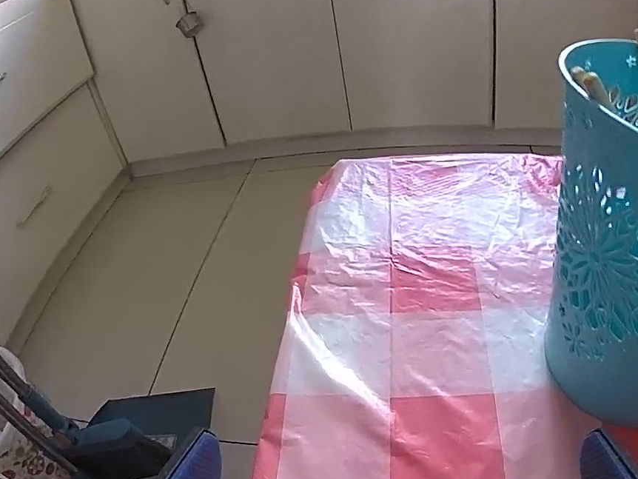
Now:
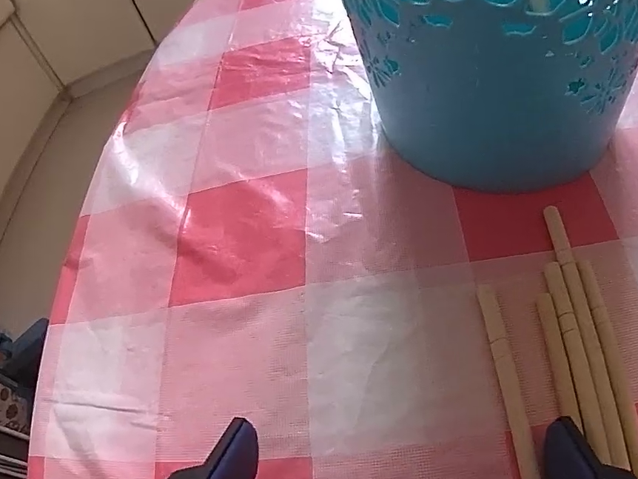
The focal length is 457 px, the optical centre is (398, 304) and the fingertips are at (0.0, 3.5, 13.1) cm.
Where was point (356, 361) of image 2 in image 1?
out of view
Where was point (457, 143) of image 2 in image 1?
[618, 401]
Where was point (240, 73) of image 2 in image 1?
[413, 278]
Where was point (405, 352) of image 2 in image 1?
out of view
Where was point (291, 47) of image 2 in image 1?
[455, 258]
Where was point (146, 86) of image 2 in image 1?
[315, 263]
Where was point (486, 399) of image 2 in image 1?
out of view
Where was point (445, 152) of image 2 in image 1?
[604, 402]
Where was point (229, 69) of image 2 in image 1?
[402, 271]
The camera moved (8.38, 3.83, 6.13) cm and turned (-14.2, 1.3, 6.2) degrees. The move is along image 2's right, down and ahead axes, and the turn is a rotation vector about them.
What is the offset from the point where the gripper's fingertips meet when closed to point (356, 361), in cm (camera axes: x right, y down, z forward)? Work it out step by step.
Match in image 1: out of view, so can't triangulate
Depth ≈ 13.8 cm
Right of the camera = (x − centre x) × depth ÷ focal length = (356 − 398) × 13.8 ÷ 457 = -1.3 cm
Down from the camera = (y − centre y) × depth ÷ focal length = (361 − 304) × 13.8 ÷ 457 = 1.7 cm
From the fingertips = (right, down, depth) − fingertips = (-1.3, 1.7, 13.8) − (0.0, 3.5, 13.1) = (-1.3, -1.8, 0.7) cm
Is that point where the fingertips would close? maybe
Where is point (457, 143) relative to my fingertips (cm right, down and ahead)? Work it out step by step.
Match in image 1: (618, 401)
Lens distortion: too large to triangulate
Depth ≈ 14.3 cm
Right of the camera ≈ 2.0 cm
Down from the camera ≈ -5.3 cm
From the fingertips = (right, down, depth) − fingertips = (2.0, -5.3, 14.3) − (0.0, 3.5, 13.1) = (2.0, -8.8, 1.2) cm
Is that point where the fingertips would close? no
